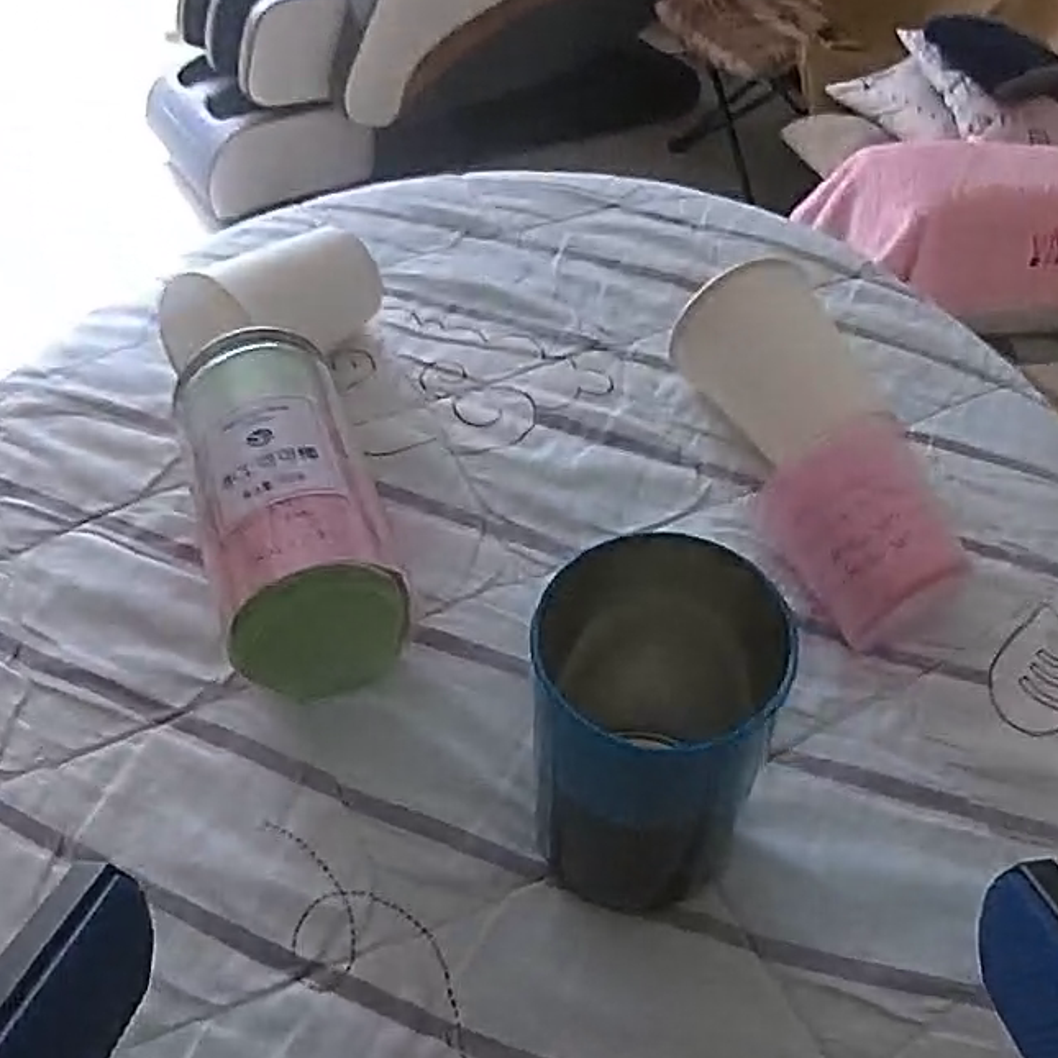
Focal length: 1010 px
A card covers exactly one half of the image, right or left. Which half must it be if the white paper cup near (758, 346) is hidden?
right
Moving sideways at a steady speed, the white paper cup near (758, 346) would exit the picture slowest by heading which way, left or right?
left
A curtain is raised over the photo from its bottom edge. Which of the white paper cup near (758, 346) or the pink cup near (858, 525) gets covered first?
the pink cup
